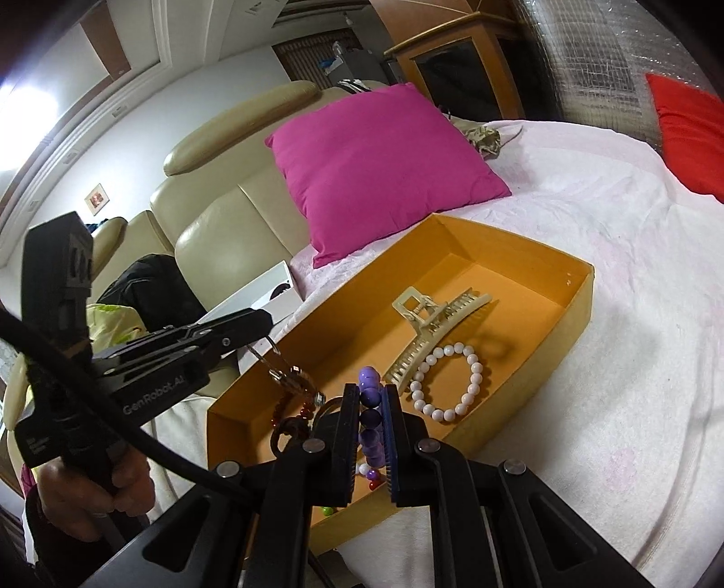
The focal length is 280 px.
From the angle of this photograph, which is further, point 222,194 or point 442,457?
point 222,194

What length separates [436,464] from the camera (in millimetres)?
69

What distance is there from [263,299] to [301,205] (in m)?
0.196

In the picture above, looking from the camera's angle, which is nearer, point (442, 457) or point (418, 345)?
point (442, 457)

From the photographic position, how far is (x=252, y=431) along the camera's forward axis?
30.8 centimetres

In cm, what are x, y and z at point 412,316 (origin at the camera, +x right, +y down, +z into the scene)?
(3.7, -0.2, 22.8)

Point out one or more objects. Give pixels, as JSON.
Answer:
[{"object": "purple bead bracelet", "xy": [370, 420]}, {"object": "white bead bracelet", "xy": [448, 384]}, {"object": "open orange box", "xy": [579, 280]}]

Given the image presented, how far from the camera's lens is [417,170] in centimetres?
42.6

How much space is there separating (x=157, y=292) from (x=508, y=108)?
1.099 m

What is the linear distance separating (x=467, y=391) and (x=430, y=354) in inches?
1.91

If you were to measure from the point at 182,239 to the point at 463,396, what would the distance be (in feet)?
2.215

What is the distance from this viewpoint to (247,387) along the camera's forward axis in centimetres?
29.7

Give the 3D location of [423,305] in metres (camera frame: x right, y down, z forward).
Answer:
(0.047, -0.011, 0.227)

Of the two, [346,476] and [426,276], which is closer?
[346,476]

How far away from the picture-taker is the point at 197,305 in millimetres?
590

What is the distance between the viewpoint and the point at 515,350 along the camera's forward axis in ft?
0.674

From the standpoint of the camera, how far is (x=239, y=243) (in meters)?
0.539

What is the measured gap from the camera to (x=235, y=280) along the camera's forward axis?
550 millimetres
